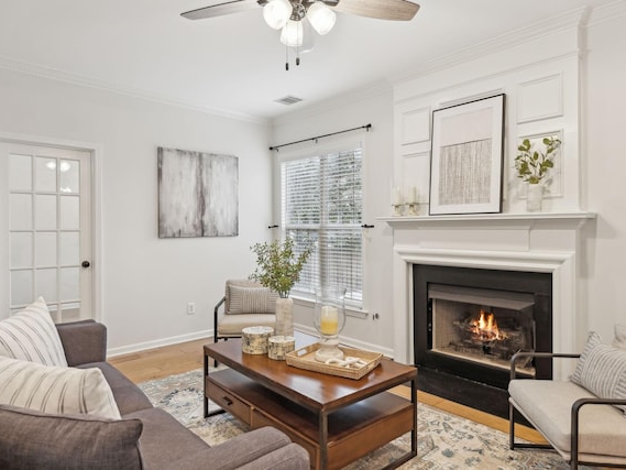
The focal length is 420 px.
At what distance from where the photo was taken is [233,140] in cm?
512

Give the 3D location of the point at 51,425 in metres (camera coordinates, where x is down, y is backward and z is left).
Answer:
(0.46, -1.02, 0.63)

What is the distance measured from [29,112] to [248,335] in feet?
9.57

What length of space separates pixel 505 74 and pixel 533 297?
169 centimetres

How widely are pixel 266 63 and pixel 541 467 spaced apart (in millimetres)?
3459

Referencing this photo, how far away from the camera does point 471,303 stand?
3.48 m

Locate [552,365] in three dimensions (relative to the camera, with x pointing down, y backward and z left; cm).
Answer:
(91, -289, -167)

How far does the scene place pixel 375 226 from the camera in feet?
13.8

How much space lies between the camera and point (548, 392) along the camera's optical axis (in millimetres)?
2104

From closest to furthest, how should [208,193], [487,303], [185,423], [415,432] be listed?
[415,432] → [185,423] → [487,303] → [208,193]

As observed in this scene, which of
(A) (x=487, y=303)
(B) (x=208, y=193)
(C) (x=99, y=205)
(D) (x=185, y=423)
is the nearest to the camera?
(D) (x=185, y=423)

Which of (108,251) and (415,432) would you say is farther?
(108,251)

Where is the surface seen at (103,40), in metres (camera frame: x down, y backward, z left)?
(-1.47, -3.18, 1.58)

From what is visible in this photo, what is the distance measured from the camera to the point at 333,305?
238 centimetres

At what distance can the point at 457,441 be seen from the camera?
8.05 feet

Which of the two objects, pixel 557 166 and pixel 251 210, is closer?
pixel 557 166

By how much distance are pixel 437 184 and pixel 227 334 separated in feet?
7.38

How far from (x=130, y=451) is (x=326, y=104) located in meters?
4.21

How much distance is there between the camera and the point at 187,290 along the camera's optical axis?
4.74 m

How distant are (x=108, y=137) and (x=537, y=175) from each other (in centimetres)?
385

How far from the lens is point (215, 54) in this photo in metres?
3.44

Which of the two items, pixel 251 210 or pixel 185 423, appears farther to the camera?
pixel 251 210

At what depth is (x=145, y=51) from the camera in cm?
337
